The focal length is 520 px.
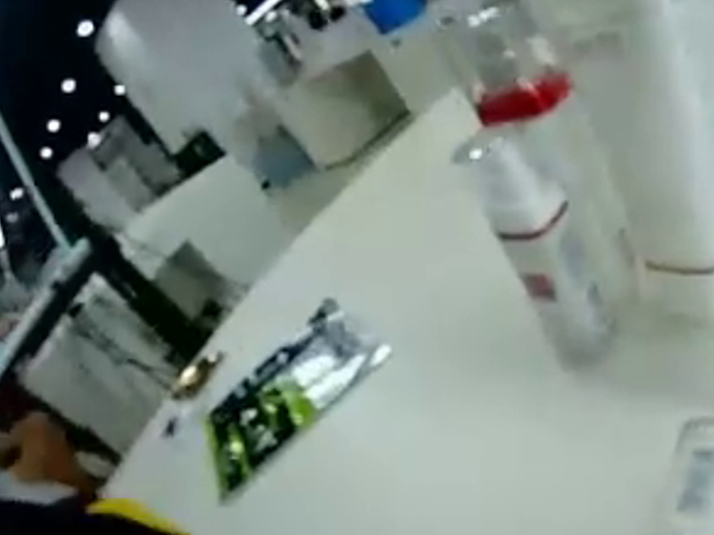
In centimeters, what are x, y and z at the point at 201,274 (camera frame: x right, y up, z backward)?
(-63.6, -1.0, -204.3)

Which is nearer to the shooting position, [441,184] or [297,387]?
[297,387]

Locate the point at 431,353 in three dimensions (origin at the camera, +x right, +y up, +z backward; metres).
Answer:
(0.046, -0.053, -0.313)

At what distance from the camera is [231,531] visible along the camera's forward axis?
29.6 centimetres

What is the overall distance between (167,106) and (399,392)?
4.429 metres

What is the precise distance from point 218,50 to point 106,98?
1.500 metres

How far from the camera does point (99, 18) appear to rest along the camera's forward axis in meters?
3.919

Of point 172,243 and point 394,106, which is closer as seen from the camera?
point 172,243

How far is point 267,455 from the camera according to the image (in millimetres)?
332

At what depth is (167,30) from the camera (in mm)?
3892

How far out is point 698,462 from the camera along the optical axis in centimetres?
13.2

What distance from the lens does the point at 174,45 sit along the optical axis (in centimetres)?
393.4

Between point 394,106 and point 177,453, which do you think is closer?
point 177,453

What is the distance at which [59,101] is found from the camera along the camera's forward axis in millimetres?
4518

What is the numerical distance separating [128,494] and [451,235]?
385mm

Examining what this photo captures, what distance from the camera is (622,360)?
21.8 centimetres

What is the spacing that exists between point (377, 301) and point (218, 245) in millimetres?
1739

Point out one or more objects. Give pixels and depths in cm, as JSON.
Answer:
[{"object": "tube", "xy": [629, 101], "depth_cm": 16.6}]
